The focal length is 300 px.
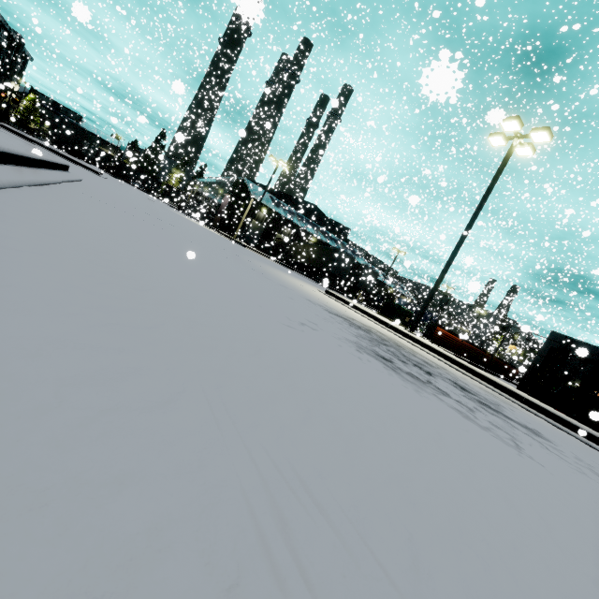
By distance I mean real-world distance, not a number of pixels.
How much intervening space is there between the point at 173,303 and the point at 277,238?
44.7 m

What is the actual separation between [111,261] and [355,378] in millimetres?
2155

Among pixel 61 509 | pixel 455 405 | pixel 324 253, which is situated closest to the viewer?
pixel 61 509

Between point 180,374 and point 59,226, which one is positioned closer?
point 180,374

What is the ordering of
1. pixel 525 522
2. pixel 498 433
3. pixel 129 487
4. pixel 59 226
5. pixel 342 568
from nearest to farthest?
pixel 129 487 < pixel 342 568 < pixel 525 522 < pixel 59 226 < pixel 498 433

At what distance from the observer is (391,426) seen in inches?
73.2

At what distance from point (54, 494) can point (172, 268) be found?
9.34 ft

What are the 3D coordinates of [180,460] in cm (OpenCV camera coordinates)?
(-33, 44, 82)

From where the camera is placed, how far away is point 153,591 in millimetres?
515

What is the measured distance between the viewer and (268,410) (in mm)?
1305

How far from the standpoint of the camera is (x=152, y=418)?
912mm

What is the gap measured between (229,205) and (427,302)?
3386 cm

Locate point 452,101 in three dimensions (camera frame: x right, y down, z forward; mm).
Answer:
(3908, -5055, 7648)

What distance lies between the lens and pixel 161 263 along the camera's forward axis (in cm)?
311

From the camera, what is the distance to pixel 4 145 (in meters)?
4.04

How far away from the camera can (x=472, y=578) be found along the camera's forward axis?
91cm

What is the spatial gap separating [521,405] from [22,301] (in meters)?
9.90

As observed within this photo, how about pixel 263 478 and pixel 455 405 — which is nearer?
pixel 263 478

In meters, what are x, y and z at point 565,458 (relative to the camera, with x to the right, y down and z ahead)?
(3.31, 1.97, 3.73)

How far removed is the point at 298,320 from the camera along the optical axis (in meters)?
3.83

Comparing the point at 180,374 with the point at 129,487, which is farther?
the point at 180,374

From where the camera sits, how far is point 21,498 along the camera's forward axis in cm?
56

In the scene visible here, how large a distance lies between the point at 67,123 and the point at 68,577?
49.4 meters
